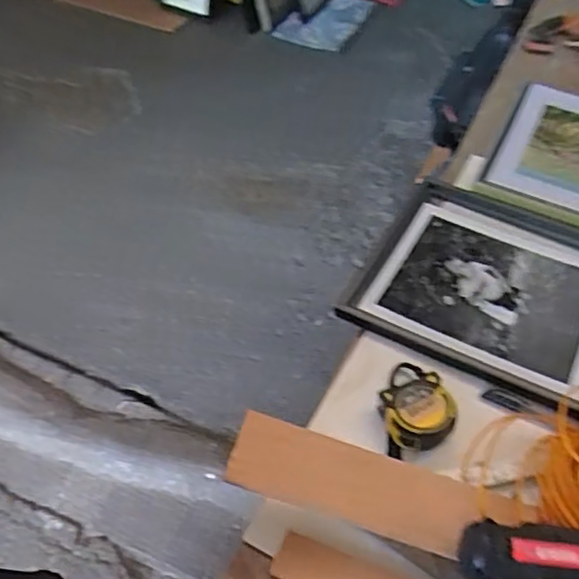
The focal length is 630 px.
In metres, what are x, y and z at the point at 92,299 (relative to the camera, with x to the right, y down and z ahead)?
(-0.541, 0.031, 1.781)

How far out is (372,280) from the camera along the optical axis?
733 millimetres

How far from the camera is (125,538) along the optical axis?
4.421ft

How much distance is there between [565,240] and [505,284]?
4.91 inches

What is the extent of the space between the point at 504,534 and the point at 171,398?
1163 mm

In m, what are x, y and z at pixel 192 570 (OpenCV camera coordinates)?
(-0.199, 0.579, 1.290)

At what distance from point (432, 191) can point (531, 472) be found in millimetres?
411

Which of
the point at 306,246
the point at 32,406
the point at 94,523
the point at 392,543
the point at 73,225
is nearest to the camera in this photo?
the point at 392,543

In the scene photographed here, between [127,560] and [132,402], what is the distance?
366 mm

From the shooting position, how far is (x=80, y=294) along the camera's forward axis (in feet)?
5.919

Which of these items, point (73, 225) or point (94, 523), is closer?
point (94, 523)

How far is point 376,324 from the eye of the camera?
70.2 cm

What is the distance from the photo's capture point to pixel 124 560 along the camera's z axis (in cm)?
131.8

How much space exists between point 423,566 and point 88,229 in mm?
1714

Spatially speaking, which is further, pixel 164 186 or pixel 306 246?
pixel 164 186

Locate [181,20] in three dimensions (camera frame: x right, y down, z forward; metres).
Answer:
(-0.447, -1.120, 2.721)

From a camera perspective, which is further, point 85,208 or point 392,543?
point 85,208

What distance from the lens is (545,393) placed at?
24.56 inches

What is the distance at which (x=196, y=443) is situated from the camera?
1.451 meters

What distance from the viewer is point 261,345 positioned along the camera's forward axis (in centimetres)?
164.3

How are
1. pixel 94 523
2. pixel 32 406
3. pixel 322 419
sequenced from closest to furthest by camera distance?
pixel 322 419 < pixel 94 523 < pixel 32 406

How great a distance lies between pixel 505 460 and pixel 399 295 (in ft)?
0.743

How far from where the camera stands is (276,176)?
2.042m
